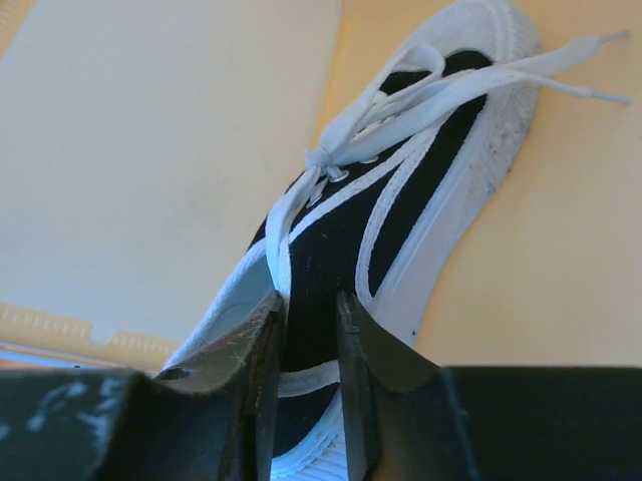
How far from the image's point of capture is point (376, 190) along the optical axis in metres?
0.154

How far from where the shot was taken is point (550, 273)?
14.6cm

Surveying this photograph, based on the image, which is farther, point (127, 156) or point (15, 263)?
point (127, 156)

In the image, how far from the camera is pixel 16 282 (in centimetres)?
17.5

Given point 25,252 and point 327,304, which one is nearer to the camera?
point 327,304

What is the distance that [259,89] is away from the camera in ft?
0.907

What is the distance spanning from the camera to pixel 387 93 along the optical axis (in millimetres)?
164

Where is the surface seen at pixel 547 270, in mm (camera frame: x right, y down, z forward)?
(86, 10, 148)

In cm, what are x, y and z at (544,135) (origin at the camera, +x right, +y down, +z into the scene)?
(9.6, -4.7, 16.8)

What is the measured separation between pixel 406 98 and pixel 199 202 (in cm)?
14.0

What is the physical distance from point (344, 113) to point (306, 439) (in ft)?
0.408

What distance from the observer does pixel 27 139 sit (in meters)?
0.185

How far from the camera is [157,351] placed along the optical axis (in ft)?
0.701

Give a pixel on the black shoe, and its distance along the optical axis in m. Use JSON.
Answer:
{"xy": [401, 191], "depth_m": 0.156}

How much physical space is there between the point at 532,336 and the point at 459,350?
29 millimetres

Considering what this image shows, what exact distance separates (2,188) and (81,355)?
0.085 meters

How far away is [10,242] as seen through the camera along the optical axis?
17.5cm

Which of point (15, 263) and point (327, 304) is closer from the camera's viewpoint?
point (327, 304)
